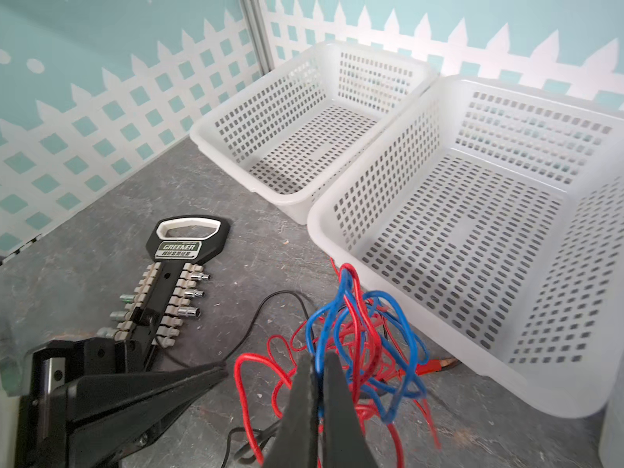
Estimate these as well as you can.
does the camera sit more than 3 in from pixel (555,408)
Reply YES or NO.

YES

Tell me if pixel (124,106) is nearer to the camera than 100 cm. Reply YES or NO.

YES

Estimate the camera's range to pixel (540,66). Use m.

0.35 m

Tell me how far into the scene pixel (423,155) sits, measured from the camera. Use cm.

41 cm

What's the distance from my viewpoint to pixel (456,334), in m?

0.20 m

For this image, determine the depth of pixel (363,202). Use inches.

13 in

